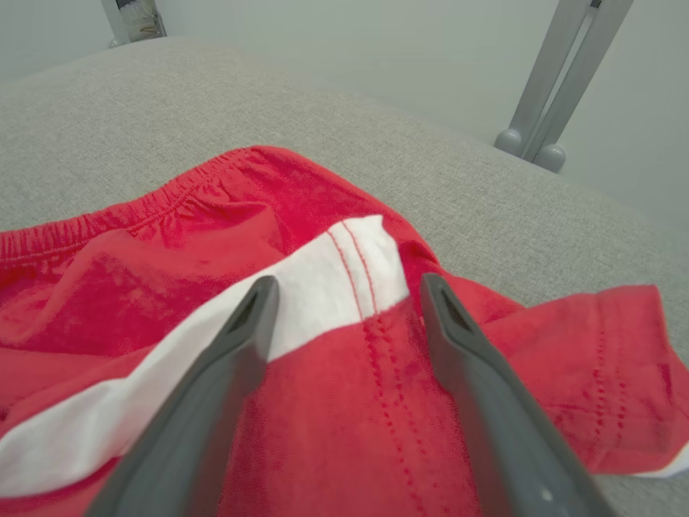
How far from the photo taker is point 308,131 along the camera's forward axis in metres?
0.32

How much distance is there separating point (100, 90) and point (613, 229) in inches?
19.27

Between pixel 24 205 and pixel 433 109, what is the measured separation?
58.0cm

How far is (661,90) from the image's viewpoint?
1.393ft

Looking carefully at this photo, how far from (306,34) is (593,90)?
1.645ft

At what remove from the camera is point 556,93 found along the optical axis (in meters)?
0.50

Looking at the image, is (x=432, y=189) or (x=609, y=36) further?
(x=609, y=36)

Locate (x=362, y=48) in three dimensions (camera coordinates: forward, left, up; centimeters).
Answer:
(62.5, -3.4, 37.4)

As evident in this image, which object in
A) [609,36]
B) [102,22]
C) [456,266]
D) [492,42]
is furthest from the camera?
[102,22]

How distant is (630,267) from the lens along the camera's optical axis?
240mm

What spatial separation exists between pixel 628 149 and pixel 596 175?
0.175ft

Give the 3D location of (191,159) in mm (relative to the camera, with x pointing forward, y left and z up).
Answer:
(274, 120, 78)

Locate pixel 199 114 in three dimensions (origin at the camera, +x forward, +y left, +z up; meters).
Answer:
(0.323, 0.134, 0.134)

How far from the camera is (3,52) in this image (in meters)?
0.62

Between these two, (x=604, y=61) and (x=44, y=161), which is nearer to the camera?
(x=44, y=161)

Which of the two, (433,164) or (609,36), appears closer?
(433,164)

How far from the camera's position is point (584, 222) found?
0.893 ft

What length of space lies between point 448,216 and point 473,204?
29mm

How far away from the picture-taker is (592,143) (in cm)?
50.4

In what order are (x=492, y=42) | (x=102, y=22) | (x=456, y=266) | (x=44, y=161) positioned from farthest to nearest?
(x=102, y=22) → (x=492, y=42) → (x=44, y=161) → (x=456, y=266)

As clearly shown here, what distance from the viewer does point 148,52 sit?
433 mm

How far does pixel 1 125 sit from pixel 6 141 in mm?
40

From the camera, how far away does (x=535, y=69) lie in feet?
1.61
